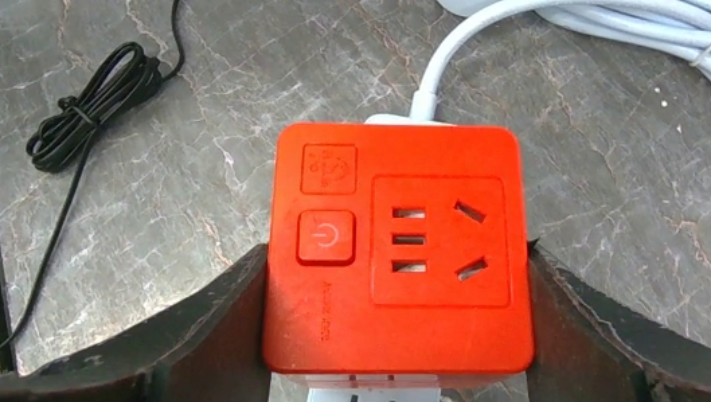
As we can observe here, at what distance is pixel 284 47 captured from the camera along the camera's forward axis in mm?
271

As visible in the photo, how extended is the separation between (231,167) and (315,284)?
0.136 meters

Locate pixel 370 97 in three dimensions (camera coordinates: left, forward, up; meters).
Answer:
(-0.007, 0.261, 0.047)

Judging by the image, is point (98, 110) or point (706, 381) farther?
point (98, 110)

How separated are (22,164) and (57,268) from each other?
0.050 meters

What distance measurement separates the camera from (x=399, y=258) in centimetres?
13.0

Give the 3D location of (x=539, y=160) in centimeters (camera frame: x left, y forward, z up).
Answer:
(-8.1, 24.8, 1.8)

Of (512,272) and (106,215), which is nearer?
(512,272)

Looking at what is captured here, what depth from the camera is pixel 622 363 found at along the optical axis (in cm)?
7.4

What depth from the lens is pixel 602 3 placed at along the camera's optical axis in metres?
0.231

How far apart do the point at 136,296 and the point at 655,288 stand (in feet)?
0.686

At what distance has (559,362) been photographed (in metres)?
0.106

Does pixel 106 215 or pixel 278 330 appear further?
pixel 106 215

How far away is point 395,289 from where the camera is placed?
0.128 m

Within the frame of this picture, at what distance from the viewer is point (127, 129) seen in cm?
26.1

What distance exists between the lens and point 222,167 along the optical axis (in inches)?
9.99
